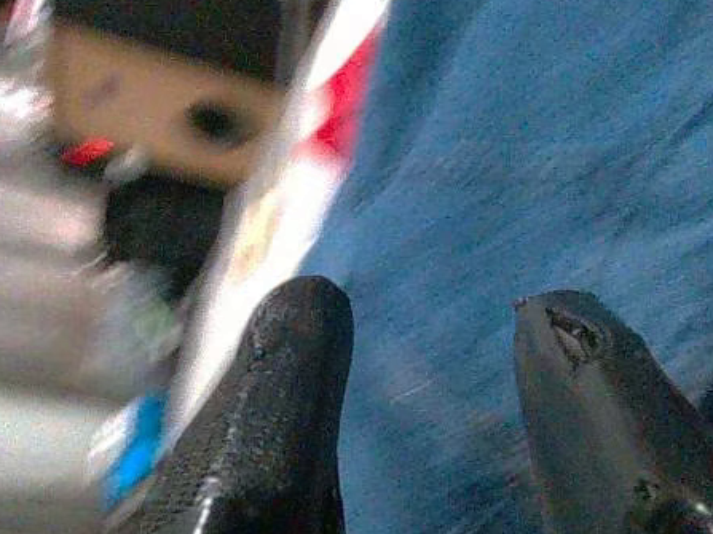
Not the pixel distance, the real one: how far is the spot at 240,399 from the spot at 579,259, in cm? About 8.8 centimeters apart.
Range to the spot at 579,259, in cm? Close to 13.0 centimeters.
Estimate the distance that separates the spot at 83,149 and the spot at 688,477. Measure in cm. Around 108.7 centimeters.
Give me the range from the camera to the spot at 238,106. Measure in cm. About 94.2 centimeters from the camera.
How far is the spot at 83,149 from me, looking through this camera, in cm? About 102.2 centimeters.
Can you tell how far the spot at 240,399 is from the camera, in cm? Its depth is about 6.6 centimeters.
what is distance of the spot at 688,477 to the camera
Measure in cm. Close to 5.8 centimeters.
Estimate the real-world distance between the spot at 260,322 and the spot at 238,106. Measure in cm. I'd say 90.8 centimeters.
